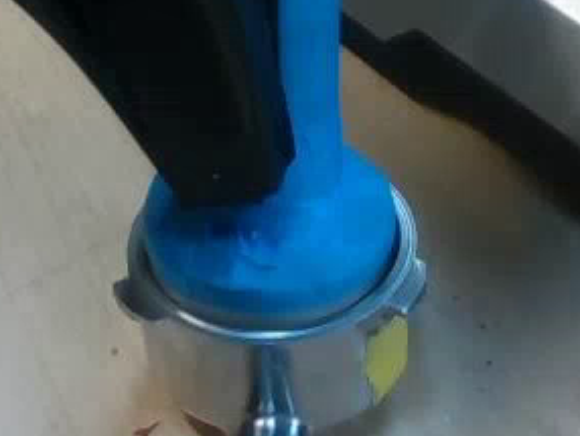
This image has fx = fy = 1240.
What's the camera's distance to the holder near 218,376? Round it. Don't use digits.
Answer: Twenty-four centimetres
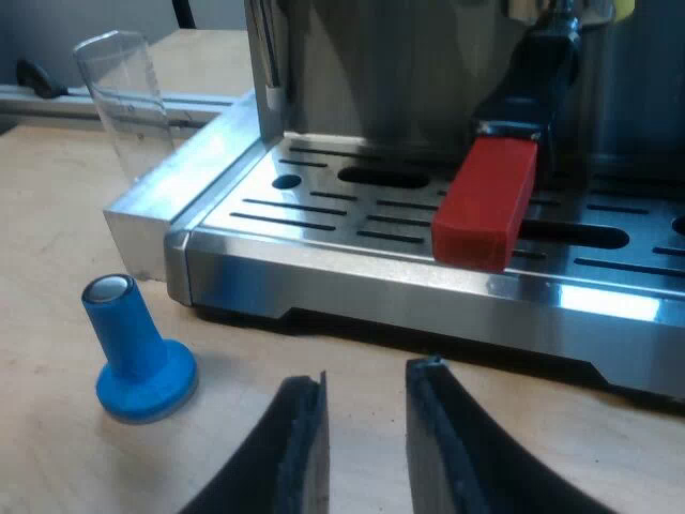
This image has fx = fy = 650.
What's the camera's distance to the espresso machine near 407,75? Round it. Don't use digits.
Answer: Thirty-nine centimetres
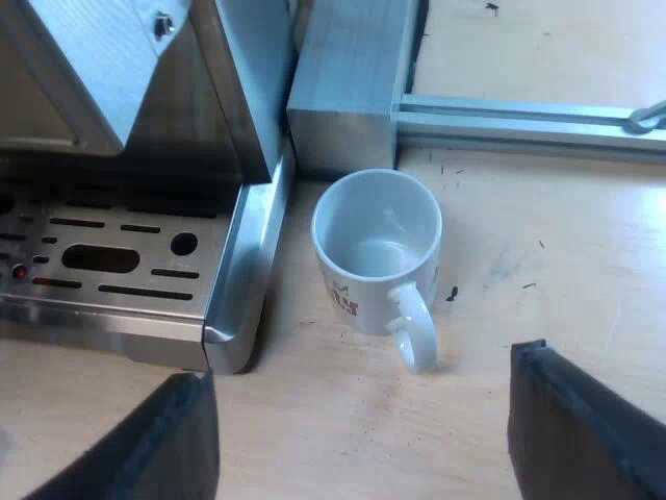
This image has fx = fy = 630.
What's the camera's distance to the white mug near 375,245? Round it. Don't use digits.
Answer: Forty-seven centimetres
